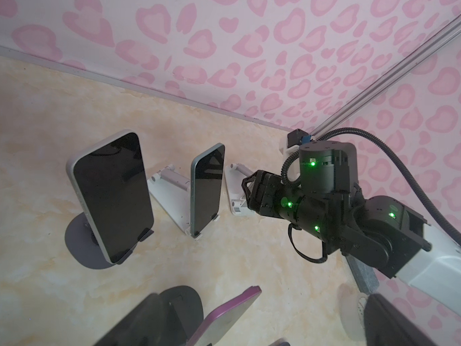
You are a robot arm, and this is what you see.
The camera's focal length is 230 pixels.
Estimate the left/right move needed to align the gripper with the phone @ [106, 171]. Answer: left 151 mm
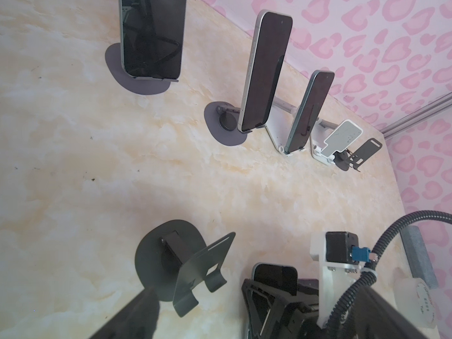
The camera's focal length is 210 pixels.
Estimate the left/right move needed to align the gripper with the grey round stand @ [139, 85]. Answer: left 169 mm
